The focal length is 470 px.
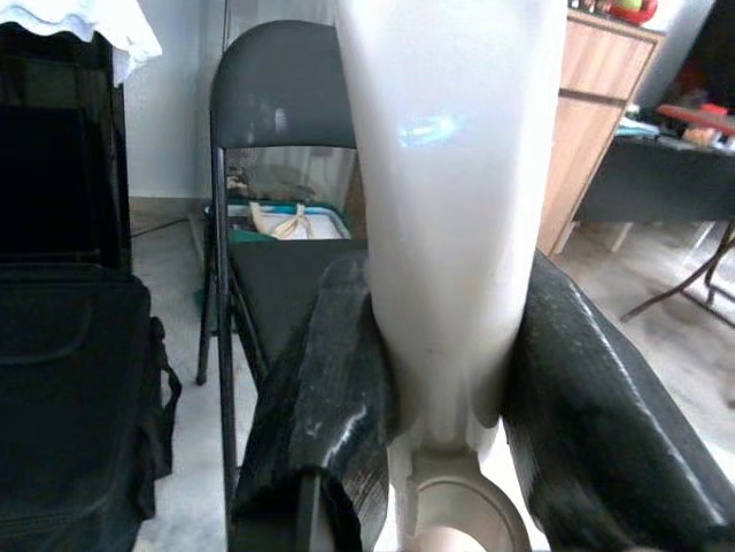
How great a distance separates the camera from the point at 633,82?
126.9 cm

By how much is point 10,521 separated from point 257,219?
728 millimetres

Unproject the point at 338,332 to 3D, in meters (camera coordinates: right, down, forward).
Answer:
(-0.005, 0.009, 0.062)

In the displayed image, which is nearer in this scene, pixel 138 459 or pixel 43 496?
pixel 43 496

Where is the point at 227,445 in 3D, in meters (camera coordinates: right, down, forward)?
(-0.207, 0.257, 0.653)

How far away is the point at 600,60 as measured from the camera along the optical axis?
1177 millimetres

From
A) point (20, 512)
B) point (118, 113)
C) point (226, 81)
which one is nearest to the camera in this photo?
point (20, 512)

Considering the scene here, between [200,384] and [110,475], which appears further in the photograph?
[200,384]

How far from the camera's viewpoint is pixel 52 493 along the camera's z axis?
0.507m

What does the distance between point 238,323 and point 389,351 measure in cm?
62.7

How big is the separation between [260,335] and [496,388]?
552 mm

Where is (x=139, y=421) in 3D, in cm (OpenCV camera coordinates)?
(-32.7, 21.9, 64.0)

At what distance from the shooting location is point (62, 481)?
521 millimetres

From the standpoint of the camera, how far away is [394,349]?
0.212 feet

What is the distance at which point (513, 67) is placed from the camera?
56mm

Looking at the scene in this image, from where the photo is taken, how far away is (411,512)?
0.068m

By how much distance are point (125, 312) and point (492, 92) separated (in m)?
0.873

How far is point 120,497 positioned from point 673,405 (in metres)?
0.666

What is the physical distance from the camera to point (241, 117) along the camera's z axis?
634mm

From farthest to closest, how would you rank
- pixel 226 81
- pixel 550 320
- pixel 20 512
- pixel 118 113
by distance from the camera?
pixel 118 113
pixel 226 81
pixel 20 512
pixel 550 320

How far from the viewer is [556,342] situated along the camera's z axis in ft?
0.197

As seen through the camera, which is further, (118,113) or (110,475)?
(118,113)

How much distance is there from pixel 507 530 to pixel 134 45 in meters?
0.724
